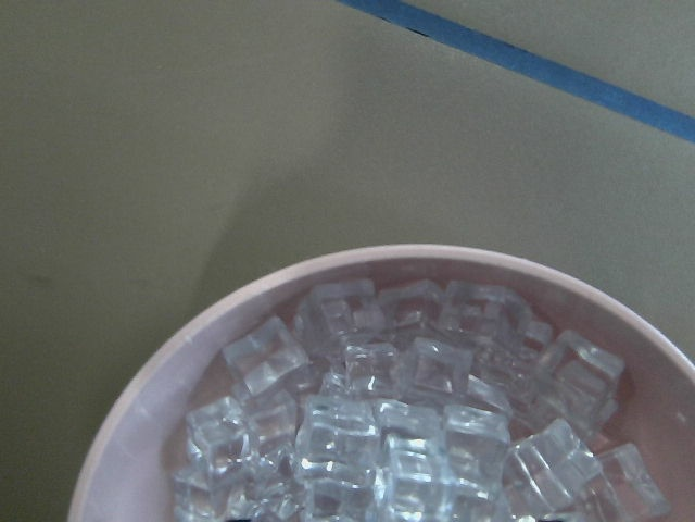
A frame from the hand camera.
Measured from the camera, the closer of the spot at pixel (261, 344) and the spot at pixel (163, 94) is the spot at pixel (261, 344).
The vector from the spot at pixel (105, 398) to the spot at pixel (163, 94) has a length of 0.146 meters.
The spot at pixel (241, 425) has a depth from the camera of 0.188 meters.
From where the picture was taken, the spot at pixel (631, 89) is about 0.225 meters away.
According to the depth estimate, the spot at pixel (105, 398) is 0.241 meters from the camera.
